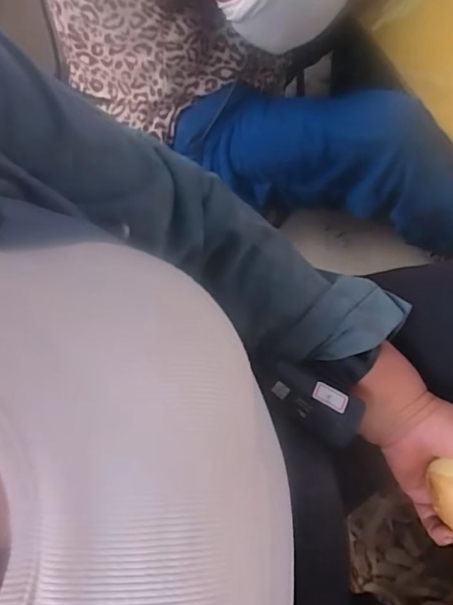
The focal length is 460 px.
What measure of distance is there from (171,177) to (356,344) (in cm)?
16.1

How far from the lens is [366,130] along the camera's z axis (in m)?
0.53

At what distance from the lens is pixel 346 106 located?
544mm

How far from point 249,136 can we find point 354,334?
39.0 cm

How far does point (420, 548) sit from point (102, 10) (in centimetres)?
78.6

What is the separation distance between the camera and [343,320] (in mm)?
315

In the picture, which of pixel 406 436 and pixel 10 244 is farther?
pixel 406 436

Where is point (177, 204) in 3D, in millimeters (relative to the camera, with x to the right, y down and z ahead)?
(-26, -57, 289)

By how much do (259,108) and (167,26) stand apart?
129 millimetres

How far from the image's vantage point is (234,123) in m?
0.62

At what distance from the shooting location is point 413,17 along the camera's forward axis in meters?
0.75

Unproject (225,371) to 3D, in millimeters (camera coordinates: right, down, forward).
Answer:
(1, 34, 225)

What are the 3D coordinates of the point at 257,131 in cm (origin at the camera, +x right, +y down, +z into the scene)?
(4.4, -21.4, 61.0)

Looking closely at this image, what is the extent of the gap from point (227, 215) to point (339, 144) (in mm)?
310

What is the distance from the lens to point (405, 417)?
1.071 feet

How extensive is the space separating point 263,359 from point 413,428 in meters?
0.12

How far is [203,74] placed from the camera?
628mm

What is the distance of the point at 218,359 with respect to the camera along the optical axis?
0.22 m

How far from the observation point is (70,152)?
0.23 metres

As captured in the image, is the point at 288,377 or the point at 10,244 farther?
the point at 288,377

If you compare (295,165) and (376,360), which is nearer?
(376,360)

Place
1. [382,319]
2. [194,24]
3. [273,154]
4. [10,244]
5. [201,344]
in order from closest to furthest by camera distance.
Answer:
[10,244] → [201,344] → [382,319] → [194,24] → [273,154]

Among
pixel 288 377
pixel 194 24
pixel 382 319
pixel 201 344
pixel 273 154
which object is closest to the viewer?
pixel 201 344
